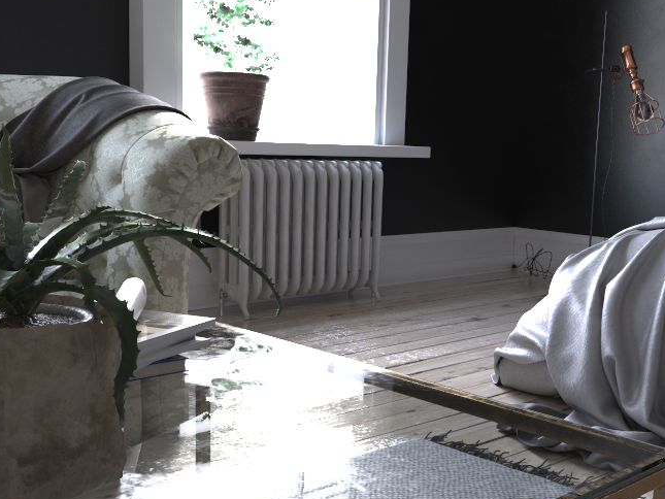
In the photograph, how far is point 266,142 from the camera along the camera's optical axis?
192 inches

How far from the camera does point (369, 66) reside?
565 cm

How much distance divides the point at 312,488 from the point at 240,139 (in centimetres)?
389

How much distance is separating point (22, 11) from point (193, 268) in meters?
1.51

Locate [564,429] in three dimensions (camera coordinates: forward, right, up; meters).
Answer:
(1.24, 0.32, -0.25)

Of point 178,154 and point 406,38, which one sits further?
point 406,38

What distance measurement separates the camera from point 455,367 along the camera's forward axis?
152 inches

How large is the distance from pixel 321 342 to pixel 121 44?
1.76 meters

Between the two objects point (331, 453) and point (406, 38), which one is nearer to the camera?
point (331, 453)

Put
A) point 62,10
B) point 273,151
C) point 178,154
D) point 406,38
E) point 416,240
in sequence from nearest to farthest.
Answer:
1. point 178,154
2. point 62,10
3. point 273,151
4. point 406,38
5. point 416,240

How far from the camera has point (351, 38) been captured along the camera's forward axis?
5.88 meters

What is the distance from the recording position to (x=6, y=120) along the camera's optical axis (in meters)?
3.36

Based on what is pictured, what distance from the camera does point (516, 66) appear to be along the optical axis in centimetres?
669

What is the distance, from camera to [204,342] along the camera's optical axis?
5.03ft

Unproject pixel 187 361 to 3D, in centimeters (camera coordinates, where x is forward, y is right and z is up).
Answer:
(158, -25, -19)

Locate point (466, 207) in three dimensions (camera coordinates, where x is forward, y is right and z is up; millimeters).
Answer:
(6489, 957, 298)

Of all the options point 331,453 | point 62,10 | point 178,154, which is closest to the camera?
point 331,453

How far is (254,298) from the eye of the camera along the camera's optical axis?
4.87 meters

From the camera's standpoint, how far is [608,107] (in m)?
6.23

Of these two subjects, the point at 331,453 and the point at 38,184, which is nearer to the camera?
the point at 331,453

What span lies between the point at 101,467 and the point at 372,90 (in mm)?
4834

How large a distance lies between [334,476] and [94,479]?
264mm

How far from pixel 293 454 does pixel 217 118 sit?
379 cm
